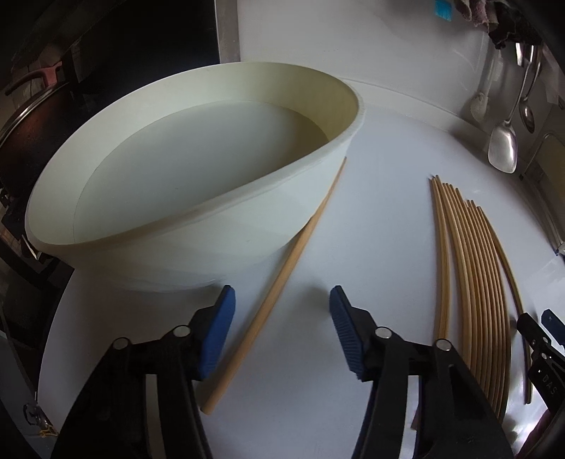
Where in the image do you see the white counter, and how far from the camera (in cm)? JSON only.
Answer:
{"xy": [381, 198], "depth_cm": 17.7}

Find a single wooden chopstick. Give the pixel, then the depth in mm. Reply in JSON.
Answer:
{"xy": [283, 279], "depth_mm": 133}

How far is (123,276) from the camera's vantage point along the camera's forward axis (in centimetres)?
6.7

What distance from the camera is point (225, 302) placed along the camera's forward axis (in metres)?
0.102

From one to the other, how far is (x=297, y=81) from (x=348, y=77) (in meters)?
0.191

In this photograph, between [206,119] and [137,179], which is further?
[206,119]

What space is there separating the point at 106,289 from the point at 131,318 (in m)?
0.038

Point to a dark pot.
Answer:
[32,117]

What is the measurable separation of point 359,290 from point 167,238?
115 mm

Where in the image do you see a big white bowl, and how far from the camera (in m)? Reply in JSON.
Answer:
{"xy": [198, 226], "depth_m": 0.060}

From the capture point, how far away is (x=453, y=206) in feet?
0.562

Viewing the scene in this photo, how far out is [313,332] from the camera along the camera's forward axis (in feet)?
0.377

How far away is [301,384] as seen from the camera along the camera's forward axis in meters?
0.097

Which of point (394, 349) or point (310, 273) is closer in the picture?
point (394, 349)

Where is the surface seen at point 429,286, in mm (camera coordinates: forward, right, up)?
(129, 107, -36)

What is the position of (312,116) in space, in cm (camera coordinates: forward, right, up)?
(20.5, 3.2, 12.9)

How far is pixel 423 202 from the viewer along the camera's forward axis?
6.98 inches

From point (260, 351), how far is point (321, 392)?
4.2cm

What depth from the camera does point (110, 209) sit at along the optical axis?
136 mm

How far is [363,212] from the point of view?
167 millimetres
